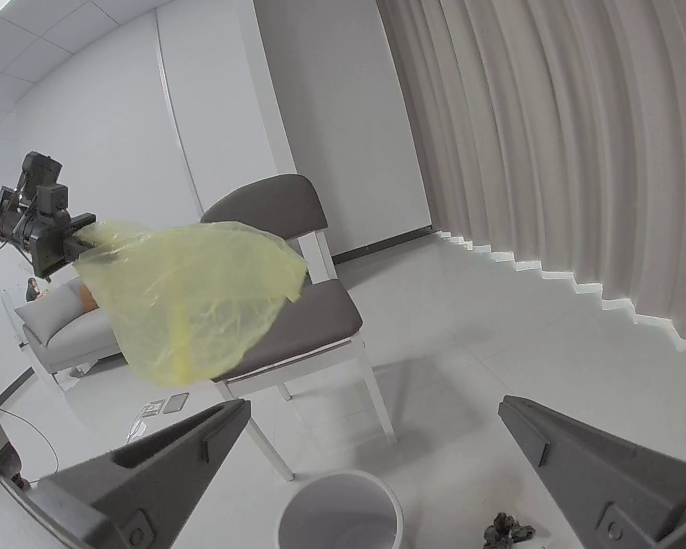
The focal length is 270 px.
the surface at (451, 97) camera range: 1.49 meters
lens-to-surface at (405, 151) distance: 2.31 meters
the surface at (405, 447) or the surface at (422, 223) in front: the surface at (405, 447)
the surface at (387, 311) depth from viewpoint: 1.48 meters
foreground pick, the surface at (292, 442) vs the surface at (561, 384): the surface at (561, 384)
